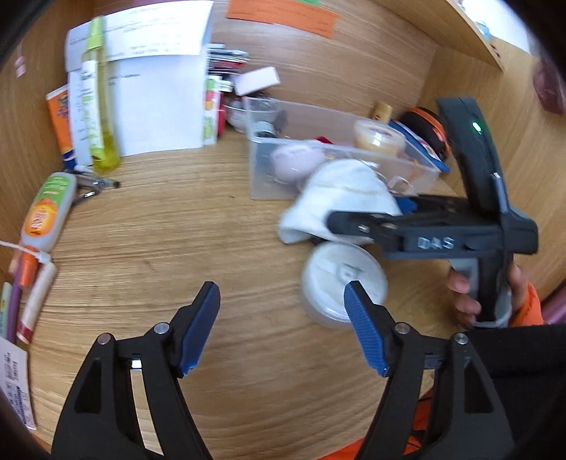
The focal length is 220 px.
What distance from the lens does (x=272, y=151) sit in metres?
0.189

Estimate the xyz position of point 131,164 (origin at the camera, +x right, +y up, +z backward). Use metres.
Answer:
(-0.213, 0.090, -0.241)

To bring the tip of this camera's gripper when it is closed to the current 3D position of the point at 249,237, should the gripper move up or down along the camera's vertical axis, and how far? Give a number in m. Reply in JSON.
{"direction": "up", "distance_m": 0.026}

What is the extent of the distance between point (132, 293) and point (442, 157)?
60.5 cm

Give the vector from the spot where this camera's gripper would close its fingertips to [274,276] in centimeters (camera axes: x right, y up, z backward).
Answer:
(-0.6, -0.4, -4.3)

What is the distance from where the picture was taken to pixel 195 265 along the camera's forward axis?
0.165 metres

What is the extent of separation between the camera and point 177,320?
0.080 meters

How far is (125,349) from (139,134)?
296mm

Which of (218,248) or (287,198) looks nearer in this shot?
(218,248)

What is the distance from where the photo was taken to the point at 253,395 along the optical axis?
0.106 m

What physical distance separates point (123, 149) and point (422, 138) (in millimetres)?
605

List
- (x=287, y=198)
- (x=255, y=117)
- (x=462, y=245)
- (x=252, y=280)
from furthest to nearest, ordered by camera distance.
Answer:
(x=255, y=117), (x=287, y=198), (x=252, y=280), (x=462, y=245)

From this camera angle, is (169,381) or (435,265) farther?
(435,265)

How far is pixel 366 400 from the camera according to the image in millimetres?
110

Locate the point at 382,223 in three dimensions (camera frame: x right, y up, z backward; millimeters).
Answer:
(63, 3, -127)

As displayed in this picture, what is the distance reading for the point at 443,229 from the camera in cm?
9.8

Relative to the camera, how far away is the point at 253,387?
0.360 ft

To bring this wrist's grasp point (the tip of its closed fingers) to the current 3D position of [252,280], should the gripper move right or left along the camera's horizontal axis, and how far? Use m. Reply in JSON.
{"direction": "left", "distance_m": 0.024}

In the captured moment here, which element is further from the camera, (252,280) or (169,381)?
(252,280)

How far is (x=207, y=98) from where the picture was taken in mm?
253

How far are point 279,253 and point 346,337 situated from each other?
92 millimetres

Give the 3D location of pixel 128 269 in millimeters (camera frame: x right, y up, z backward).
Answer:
(-128, -34, -145)

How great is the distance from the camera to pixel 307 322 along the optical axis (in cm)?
15.0

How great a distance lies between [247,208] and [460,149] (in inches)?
7.75

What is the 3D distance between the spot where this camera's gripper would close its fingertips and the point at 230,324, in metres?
0.049

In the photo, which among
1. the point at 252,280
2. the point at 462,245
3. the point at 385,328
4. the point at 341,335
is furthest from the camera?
the point at 252,280

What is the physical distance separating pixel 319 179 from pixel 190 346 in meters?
0.165
